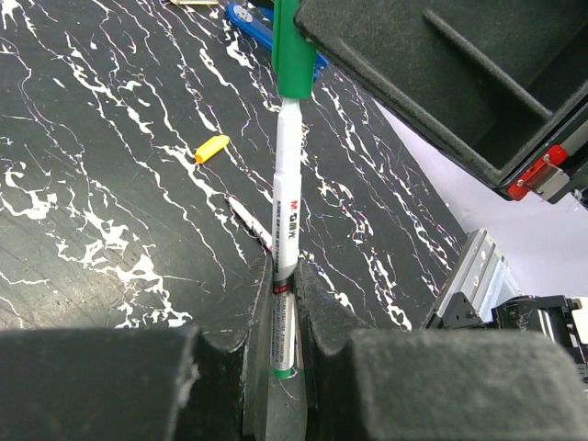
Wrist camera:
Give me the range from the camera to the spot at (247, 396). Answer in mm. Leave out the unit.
73
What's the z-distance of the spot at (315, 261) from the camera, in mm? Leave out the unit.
388
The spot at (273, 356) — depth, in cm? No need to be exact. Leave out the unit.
16
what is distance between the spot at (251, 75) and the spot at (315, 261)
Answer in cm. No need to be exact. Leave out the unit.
24
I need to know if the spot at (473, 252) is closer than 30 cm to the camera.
No.
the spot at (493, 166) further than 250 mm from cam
No.
